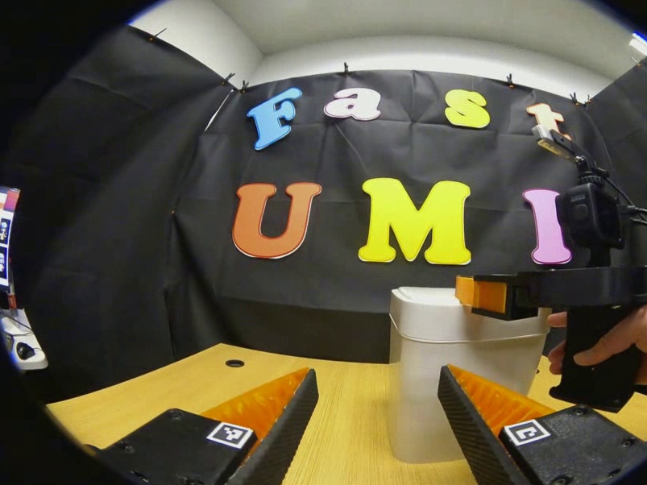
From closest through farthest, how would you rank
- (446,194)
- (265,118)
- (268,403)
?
(268,403) → (446,194) → (265,118)

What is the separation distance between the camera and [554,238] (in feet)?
1.867

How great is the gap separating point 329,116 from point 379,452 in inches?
40.98

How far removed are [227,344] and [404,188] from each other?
2.661 feet

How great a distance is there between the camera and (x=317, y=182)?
0.797 metres

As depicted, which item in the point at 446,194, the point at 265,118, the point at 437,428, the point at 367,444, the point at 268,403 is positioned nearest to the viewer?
the point at 268,403

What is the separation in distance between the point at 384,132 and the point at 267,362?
871 millimetres

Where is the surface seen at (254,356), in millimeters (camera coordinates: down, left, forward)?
(355, 214, 651)

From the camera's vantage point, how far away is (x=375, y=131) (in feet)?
2.574

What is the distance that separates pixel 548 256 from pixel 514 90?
833mm

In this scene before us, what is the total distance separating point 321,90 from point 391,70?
30.1 centimetres

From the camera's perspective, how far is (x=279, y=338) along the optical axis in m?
0.738

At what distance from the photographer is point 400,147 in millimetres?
756

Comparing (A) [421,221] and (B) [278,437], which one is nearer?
(B) [278,437]

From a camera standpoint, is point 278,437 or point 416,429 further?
point 416,429

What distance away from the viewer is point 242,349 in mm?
709

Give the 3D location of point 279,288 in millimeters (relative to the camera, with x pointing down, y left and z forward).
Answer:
(154, 134, 755)

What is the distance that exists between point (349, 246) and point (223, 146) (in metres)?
0.649

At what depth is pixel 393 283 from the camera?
0.692 m

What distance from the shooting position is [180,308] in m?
0.778

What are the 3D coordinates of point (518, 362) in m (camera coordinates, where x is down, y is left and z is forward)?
(0.140, -0.192, 0.178)

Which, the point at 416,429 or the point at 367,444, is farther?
the point at 367,444

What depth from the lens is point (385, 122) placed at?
0.784m
